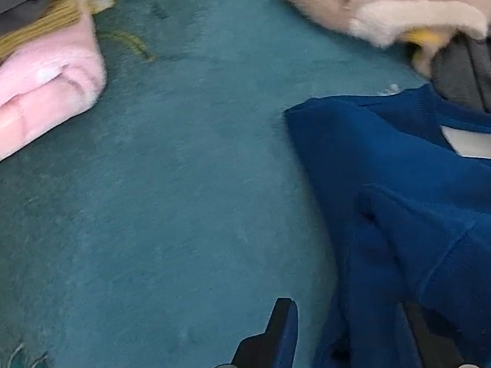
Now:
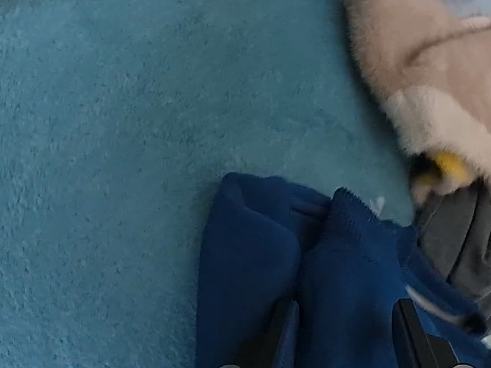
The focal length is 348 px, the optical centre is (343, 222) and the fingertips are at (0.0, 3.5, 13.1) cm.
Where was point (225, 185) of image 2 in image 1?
[289, 115]
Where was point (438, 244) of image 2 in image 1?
[458, 90]
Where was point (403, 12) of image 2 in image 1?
out of view
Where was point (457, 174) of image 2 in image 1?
[430, 40]
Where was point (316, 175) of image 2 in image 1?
[336, 91]
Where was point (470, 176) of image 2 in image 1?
[444, 35]
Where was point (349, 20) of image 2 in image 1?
[295, 6]
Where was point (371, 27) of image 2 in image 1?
[310, 0]
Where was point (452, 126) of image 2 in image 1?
[398, 14]
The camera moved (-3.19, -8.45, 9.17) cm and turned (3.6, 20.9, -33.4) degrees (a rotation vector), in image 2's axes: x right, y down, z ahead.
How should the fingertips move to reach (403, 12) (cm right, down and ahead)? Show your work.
Same point in image 1: out of view, so can't triangulate
Depth ≈ 21.9 cm
Right of the camera ≈ 4.4 cm
Down from the camera ≈ -15.4 cm
From the fingertips = (right, down, depth) − fingertips = (4.4, -15.4, 21.9) − (0.0, 3.5, 13.1) = (4.4, -18.9, 8.8) cm
Between the fingers? no
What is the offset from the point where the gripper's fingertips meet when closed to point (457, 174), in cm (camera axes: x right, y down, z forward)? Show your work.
Same point in image 1: (430, 40)
Lens distortion: too large to triangulate
Depth ≈ 25.9 cm
Right of the camera ≈ 8.8 cm
Down from the camera ≈ -3.7 cm
From the fingertips = (right, down, depth) − fingertips = (8.8, -3.7, 25.9) − (0.0, 3.5, 13.1) = (8.8, -7.2, 12.8) cm
Between the fingers? no
